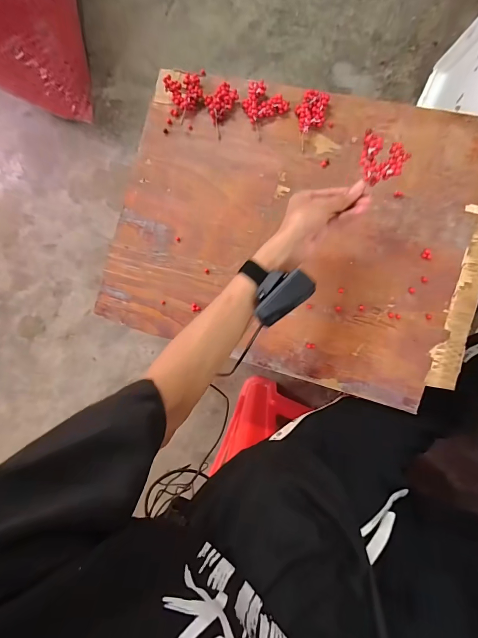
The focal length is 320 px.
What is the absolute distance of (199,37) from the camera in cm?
108.1

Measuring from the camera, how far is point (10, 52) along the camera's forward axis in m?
0.942

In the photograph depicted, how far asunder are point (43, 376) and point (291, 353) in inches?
38.29

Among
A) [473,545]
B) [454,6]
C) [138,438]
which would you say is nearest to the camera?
[138,438]

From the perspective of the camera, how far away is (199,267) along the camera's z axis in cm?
54.1

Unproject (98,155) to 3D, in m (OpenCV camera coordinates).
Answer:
(-0.487, -0.567, 1.124)

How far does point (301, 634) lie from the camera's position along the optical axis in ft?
1.053

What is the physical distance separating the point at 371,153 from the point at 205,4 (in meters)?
1.099

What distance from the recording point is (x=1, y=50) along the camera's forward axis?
93.0cm

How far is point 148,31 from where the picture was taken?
3.574 ft

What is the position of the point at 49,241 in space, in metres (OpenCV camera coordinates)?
(-0.649, -0.266, 1.106)

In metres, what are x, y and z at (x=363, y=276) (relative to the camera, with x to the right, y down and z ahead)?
(0.195, -0.066, 0.507)

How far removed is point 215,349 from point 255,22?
1223 millimetres

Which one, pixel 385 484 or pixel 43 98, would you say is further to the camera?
pixel 43 98

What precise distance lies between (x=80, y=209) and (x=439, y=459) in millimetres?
1408

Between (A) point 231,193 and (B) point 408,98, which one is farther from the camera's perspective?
(B) point 408,98

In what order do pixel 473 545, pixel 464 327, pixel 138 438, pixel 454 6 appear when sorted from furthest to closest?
pixel 454 6, pixel 464 327, pixel 473 545, pixel 138 438

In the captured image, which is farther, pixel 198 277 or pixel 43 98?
pixel 43 98

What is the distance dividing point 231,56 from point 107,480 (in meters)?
1.293

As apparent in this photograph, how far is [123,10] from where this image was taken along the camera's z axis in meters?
1.084

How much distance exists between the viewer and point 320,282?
0.519 metres

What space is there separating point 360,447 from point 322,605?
0.207 m

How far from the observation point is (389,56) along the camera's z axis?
39.08 inches
